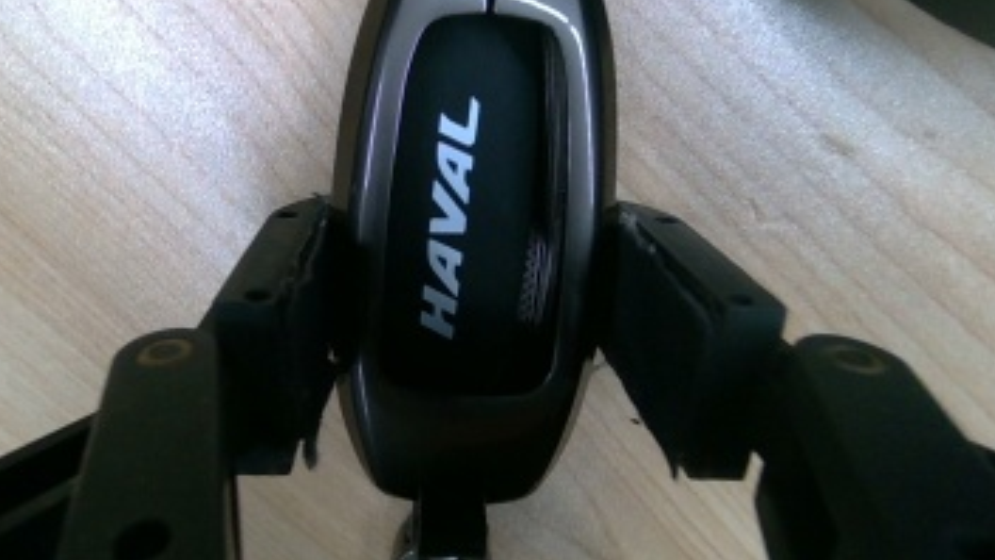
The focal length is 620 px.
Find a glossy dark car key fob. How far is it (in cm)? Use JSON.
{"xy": [473, 159], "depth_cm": 7.8}
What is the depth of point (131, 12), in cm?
9.4
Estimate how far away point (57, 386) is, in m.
0.115
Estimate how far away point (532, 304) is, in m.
0.081
